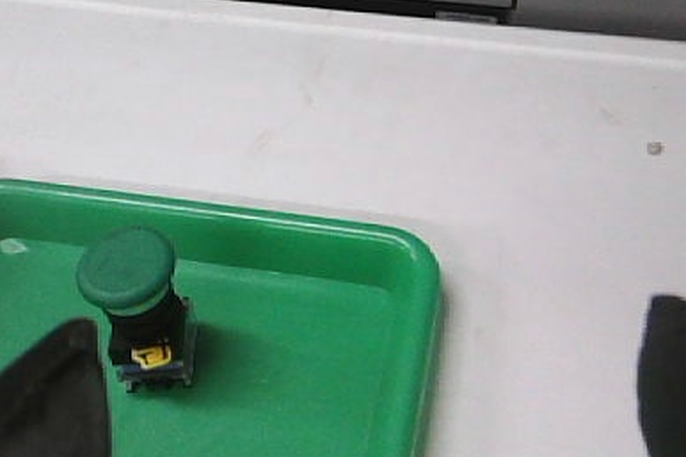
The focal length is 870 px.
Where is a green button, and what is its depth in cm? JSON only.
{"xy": [125, 271], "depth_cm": 34.4}
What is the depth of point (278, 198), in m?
0.47
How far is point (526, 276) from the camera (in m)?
0.43
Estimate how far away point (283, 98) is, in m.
0.52
